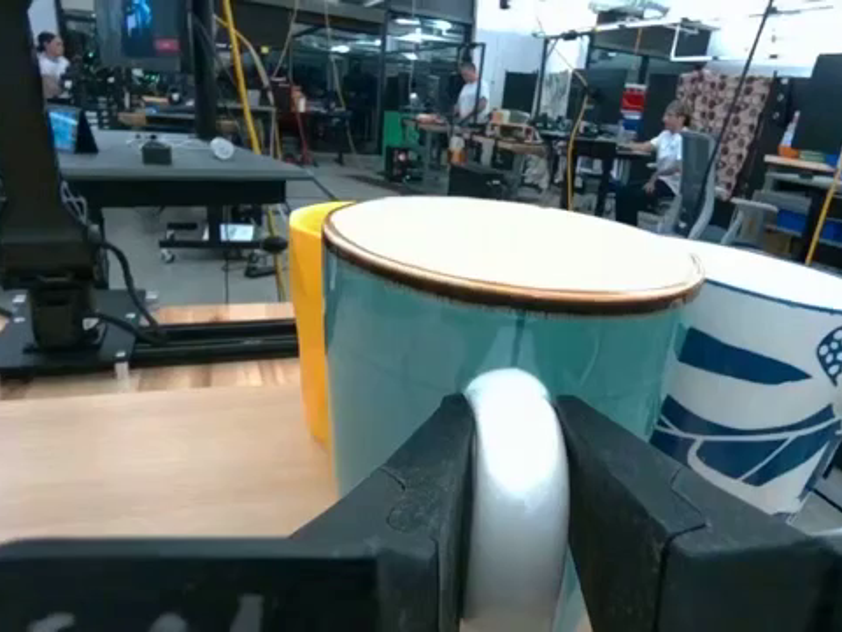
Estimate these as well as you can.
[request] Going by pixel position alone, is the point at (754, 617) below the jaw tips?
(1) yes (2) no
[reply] (1) yes
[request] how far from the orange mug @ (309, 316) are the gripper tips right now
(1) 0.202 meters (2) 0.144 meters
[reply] (2) 0.144 meters
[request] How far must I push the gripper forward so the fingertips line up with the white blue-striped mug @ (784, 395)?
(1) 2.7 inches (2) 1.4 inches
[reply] (2) 1.4 inches
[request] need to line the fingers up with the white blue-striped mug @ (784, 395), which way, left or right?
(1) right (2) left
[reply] (1) right
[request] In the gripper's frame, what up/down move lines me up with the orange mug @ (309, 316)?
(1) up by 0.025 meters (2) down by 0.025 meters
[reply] (2) down by 0.025 meters
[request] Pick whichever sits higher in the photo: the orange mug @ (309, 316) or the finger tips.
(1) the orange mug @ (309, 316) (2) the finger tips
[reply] (1) the orange mug @ (309, 316)
